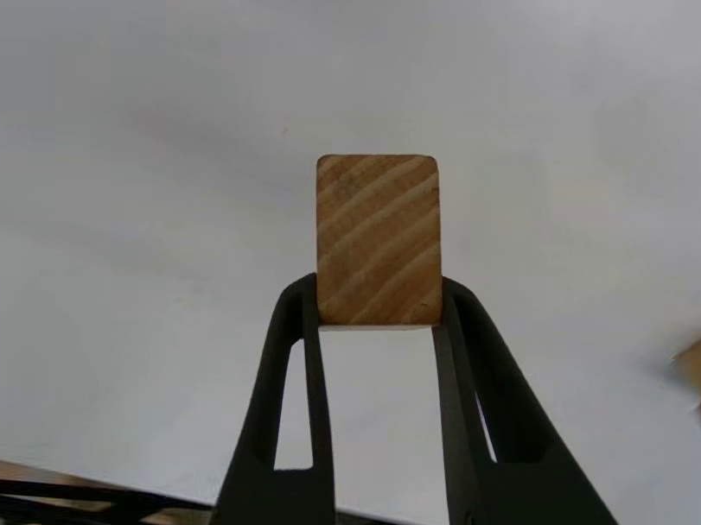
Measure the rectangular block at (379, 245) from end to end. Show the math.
Real size ≈ 3.2 cm
Opposite edges: (379, 154), (379, 325)
Size in pixels = 325 − 154 = 171 px
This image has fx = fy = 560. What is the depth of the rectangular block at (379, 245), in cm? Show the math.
Depth = focal length × real size / size in pixels = 560 × 3.2 / 171 = 10.5 cm
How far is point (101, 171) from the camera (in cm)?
21.2
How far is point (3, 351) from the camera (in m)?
0.27
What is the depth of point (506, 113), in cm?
20.4
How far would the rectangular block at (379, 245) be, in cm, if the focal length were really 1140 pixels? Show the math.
Depth = focal length × real size / size in pixels = 1140 × 3.2 / 171 = 21.3 cm
